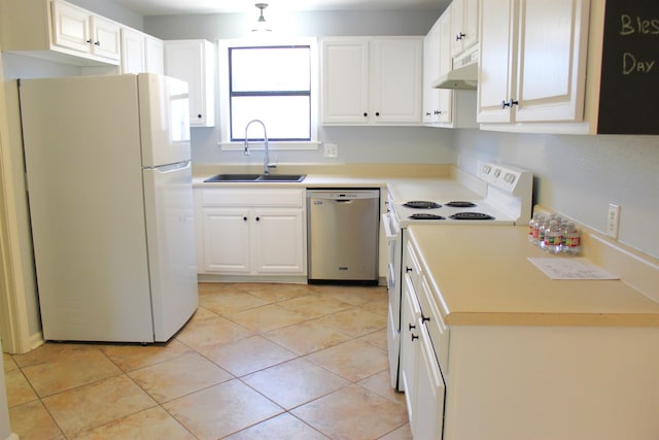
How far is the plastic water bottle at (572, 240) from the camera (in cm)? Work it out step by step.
Opposite edges: (571, 222), (571, 254)
Real size ≈ 11.9 cm
Size in pixels = 254 − 222 = 32 px
Focal length ≈ 530 px
Distance = focal length × real size / size in pixels = 530 × 11.9 / 32 = 197.1 cm
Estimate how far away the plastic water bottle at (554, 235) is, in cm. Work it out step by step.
Opposite edges: (553, 220), (552, 253)
Real size ≈ 12.5 cm
Size in pixels = √((553 − 552)² + (253 − 220)²) = 33 px
Distance = focal length × real size / size in pixels = 530 × 12.5 / 33 = 200.8 cm
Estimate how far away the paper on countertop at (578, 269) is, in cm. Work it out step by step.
Opposite edges: (527, 258), (618, 279)
Real size ≈ 31.4 cm
Size in pixels = √((618 − 527)² + (279 − 258)²) = 93 px
Distance = focal length × real size / size in pixels = 530 × 31.4 / 93 = 178.9 cm
